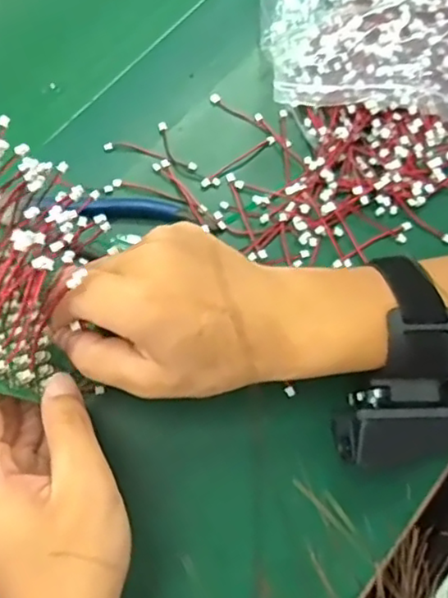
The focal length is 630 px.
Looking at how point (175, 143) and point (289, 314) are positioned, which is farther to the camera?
point (175, 143)

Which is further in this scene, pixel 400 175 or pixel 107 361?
pixel 400 175

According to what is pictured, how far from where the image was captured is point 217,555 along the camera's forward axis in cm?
34.0

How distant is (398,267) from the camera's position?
329 mm

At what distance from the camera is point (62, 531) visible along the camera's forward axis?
25.3 centimetres

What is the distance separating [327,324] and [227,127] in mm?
166

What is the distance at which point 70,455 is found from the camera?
0.269 m

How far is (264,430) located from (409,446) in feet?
0.258

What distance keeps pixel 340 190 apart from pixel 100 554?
0.804ft

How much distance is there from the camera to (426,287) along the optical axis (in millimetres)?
314

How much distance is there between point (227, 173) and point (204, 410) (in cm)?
14.1

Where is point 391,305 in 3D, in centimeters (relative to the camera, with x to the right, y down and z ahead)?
(7.8, 0.2, 30.2)

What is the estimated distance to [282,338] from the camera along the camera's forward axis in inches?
11.37

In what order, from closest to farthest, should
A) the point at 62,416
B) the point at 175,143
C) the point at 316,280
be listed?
the point at 62,416 → the point at 316,280 → the point at 175,143

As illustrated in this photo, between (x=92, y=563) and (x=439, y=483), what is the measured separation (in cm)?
19.4

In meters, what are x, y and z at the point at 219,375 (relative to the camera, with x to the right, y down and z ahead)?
(-0.002, 0.034, 0.288)

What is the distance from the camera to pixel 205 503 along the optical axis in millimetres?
348

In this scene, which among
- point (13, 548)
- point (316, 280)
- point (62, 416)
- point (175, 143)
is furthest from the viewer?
point (175, 143)

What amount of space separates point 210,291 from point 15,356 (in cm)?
9.3

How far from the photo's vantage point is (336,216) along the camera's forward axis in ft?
1.248

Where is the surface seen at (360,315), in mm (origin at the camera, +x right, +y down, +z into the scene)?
(62, 7, 296)

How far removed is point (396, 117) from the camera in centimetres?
38.4

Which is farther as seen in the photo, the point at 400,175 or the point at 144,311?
the point at 400,175
